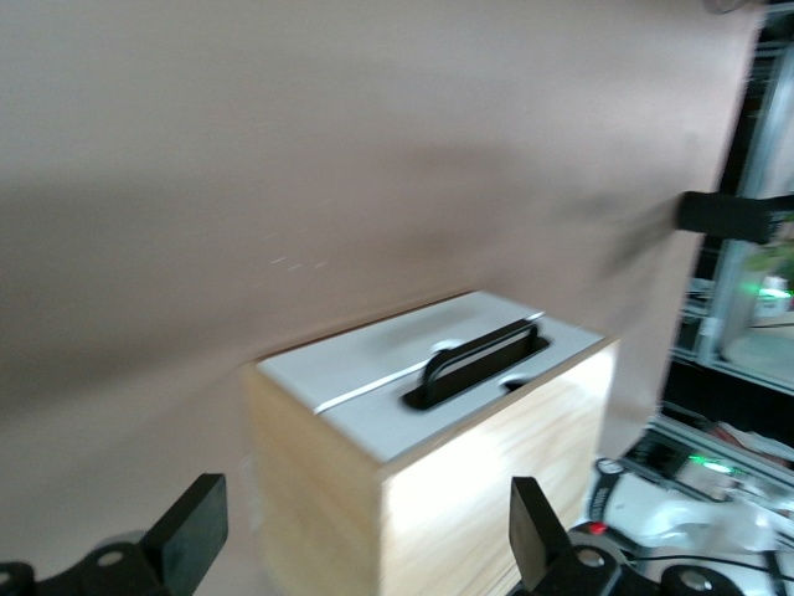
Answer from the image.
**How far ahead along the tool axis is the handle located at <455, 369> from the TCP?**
9.9 in

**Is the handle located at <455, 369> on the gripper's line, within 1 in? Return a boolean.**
false

